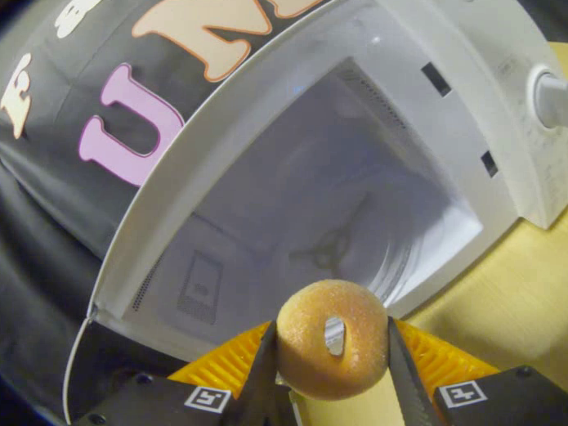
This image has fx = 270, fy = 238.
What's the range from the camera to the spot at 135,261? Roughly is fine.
Roughly 0.14 metres
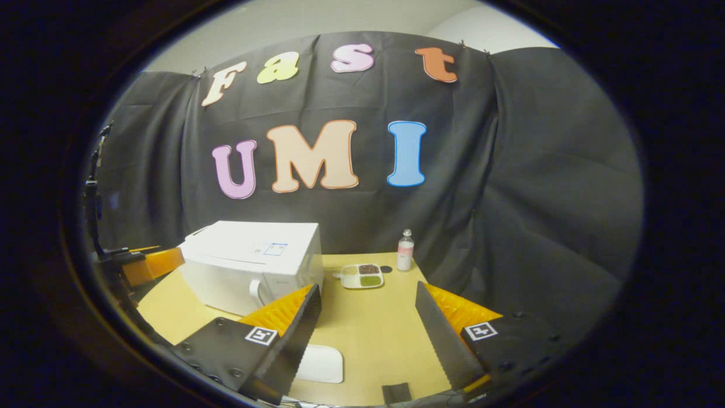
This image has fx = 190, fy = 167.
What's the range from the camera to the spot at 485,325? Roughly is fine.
Roughly 0.06 metres
